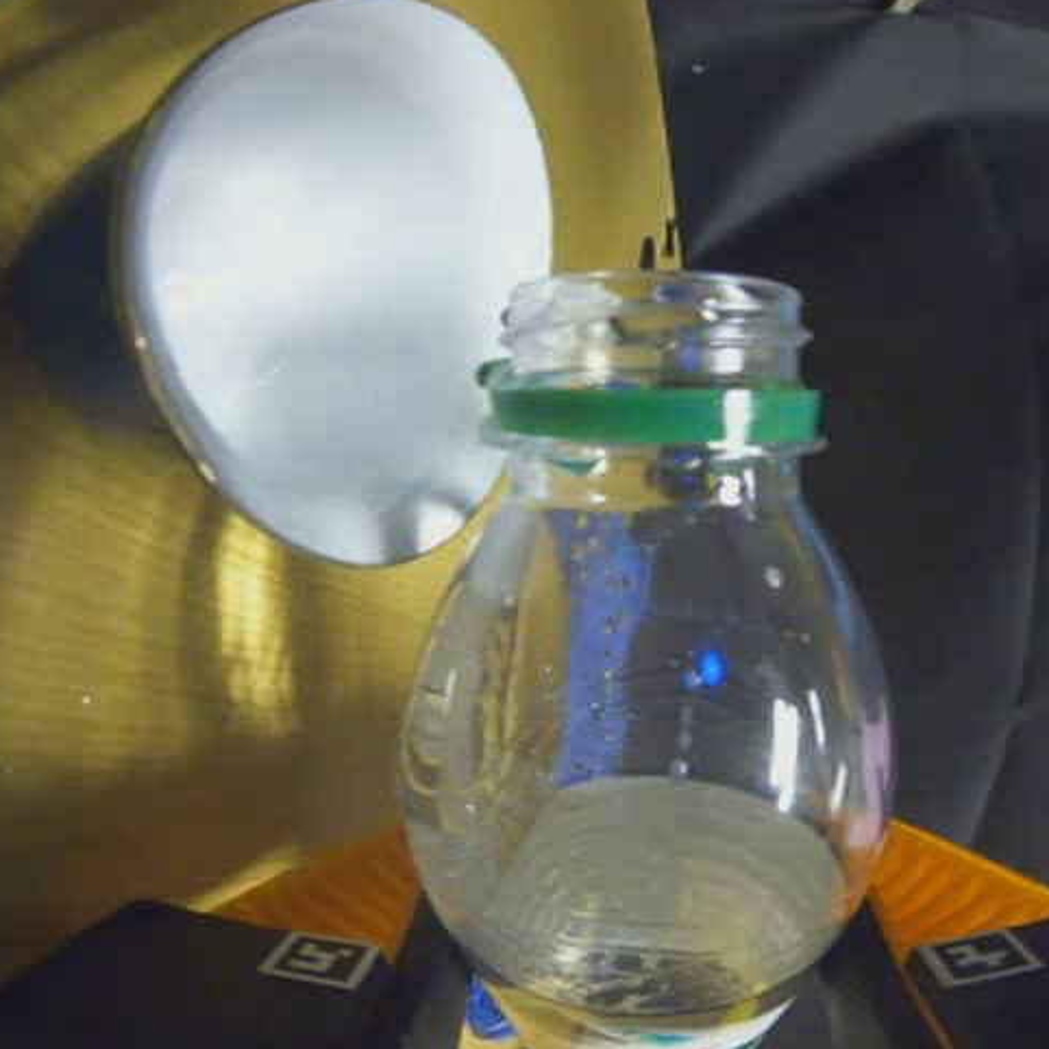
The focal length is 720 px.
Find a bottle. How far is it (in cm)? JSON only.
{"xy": [645, 738], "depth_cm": 7.9}
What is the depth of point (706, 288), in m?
0.072
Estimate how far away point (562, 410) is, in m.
0.074
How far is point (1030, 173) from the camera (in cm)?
46.6
